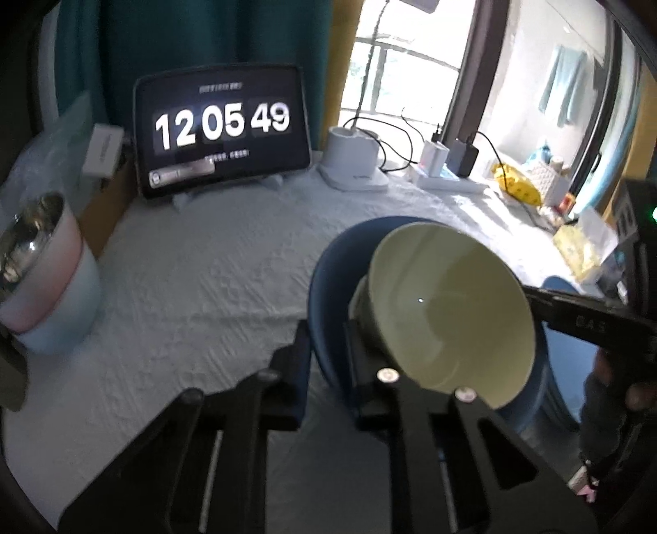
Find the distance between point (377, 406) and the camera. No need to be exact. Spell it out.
Three inches
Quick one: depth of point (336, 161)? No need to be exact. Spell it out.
Fourteen inches
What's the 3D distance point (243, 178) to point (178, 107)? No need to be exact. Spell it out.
Six inches
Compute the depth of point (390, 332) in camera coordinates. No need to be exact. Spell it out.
Six inches
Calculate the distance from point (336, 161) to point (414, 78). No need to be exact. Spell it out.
Seventy-six inches
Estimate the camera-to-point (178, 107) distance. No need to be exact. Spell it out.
Nine inches
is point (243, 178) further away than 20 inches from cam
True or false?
False
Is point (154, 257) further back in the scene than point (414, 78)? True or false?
False
